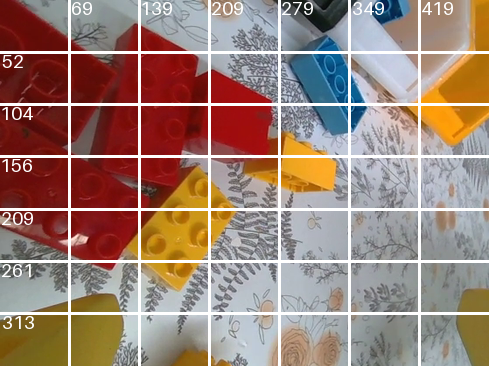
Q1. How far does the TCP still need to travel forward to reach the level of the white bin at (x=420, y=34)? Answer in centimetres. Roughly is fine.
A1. 27cm

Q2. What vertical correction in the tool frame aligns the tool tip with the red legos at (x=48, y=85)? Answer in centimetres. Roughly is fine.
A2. 5cm up

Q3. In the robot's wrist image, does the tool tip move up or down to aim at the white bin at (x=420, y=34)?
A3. up

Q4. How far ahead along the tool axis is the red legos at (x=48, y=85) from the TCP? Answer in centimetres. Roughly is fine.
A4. 5cm

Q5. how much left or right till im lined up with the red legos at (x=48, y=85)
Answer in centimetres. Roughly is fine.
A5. 8cm left

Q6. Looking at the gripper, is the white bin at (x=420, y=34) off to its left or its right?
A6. right

